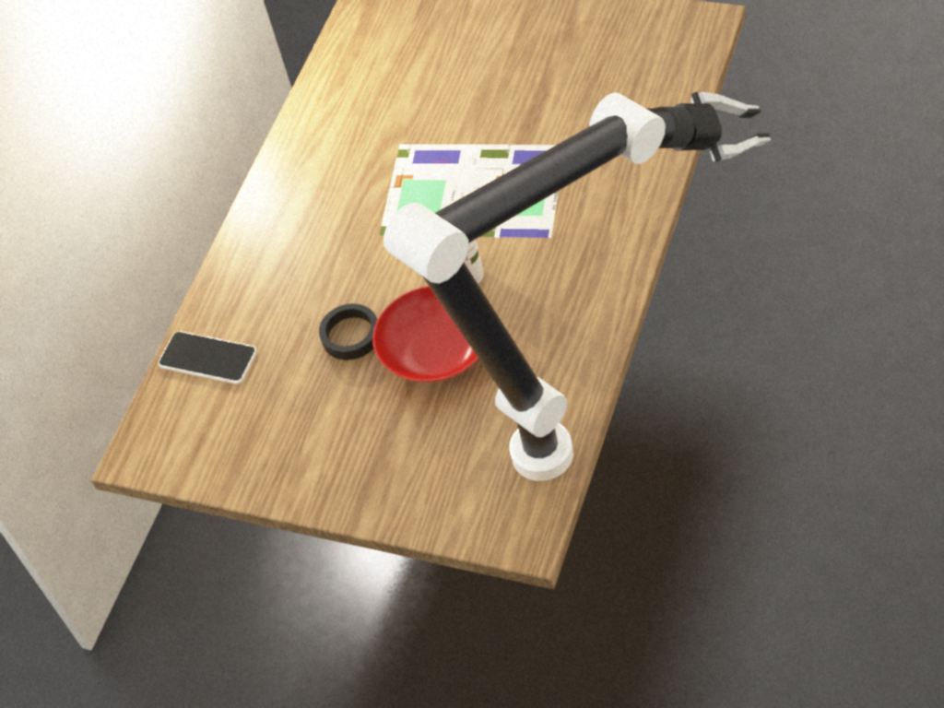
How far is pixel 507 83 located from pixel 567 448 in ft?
2.712

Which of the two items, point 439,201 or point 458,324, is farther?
point 439,201

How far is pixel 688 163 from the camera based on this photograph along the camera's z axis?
3.041 metres

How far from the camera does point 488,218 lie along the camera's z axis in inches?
88.57

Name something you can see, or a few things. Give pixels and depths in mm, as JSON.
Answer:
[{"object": "bowl", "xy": [420, 339], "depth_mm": 2897}]

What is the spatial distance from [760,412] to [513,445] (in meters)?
0.977

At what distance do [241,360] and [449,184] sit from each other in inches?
19.15

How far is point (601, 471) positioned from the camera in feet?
11.538

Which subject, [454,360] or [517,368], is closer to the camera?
[517,368]

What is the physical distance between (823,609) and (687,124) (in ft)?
3.736

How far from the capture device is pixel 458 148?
10.307 feet

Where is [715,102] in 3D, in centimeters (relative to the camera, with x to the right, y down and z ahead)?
(35.8, -36.9, 262.0)

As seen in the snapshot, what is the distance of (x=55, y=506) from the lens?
3230 mm

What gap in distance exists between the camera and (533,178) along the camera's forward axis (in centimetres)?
231.1

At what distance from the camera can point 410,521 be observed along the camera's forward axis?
269.8 centimetres

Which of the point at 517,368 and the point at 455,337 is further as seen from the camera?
the point at 455,337

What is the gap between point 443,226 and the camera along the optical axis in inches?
85.89

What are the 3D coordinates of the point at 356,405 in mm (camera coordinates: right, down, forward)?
(-184, 82, 2843)
